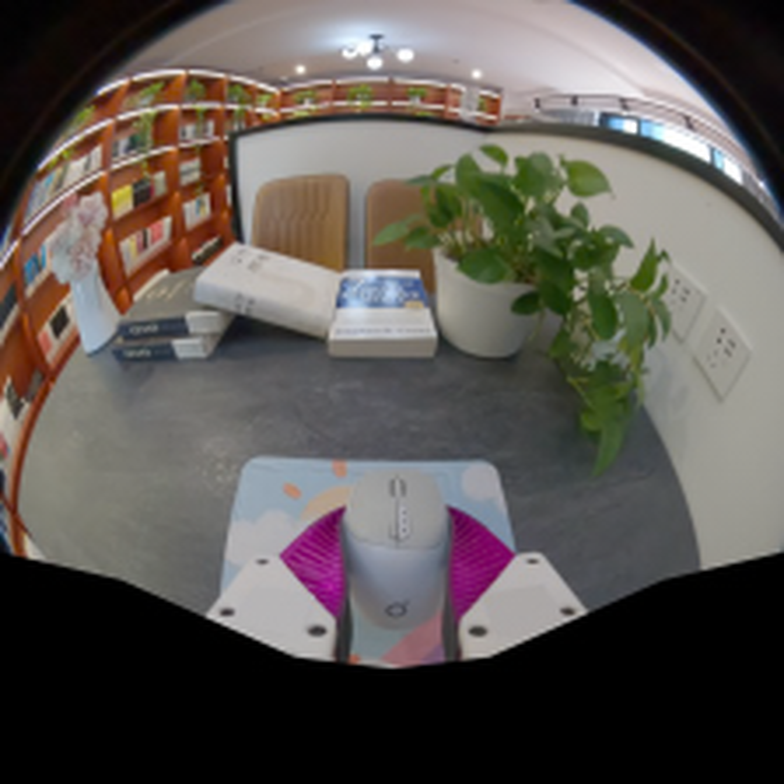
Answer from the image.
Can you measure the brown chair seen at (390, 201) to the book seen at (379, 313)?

That's roughly 62.7 centimetres.

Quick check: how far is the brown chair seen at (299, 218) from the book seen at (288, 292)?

Straight line: 91.0 centimetres.

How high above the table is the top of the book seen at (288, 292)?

It reaches 10.4 centimetres.

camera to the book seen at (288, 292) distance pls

The book seen at (288, 292) sits about 39.9 centimetres away.

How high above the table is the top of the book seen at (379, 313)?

Its top is 3.2 centimetres up.

